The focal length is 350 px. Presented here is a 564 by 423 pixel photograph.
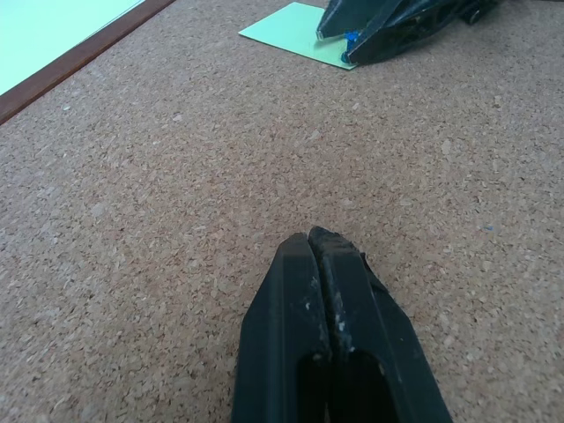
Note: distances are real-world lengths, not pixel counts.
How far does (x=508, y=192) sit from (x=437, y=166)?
2.4 cm

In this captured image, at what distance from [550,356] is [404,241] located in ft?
0.147

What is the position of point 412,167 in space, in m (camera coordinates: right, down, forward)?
(0.047, -0.016, 0.125)

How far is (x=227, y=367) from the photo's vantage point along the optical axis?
0.290 feet

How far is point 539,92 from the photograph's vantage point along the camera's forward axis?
0.146m

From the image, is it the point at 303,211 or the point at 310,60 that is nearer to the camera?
the point at 303,211

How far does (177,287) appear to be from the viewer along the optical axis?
0.103 metres

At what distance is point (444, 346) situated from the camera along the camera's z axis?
0.288 ft

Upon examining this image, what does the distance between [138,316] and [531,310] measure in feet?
0.352

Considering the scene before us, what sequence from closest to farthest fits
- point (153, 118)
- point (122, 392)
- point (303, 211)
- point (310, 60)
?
point (122, 392) < point (303, 211) < point (153, 118) < point (310, 60)

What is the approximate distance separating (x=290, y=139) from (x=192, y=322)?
0.078 metres

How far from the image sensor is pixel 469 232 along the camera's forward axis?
4.23 inches

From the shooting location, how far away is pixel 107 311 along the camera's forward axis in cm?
9.9

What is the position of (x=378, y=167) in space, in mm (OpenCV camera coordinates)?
(35, -17, 126)

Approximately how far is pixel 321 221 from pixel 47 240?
92 millimetres

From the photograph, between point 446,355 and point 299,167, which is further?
point 299,167

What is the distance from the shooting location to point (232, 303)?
0.323 ft

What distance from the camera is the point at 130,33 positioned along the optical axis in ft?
0.682

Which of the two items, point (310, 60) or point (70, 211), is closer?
point (70, 211)

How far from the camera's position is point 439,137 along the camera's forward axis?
134mm

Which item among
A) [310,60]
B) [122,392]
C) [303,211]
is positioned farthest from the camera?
[310,60]

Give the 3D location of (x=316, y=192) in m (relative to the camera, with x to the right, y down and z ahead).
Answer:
(0.012, -0.007, 0.121)
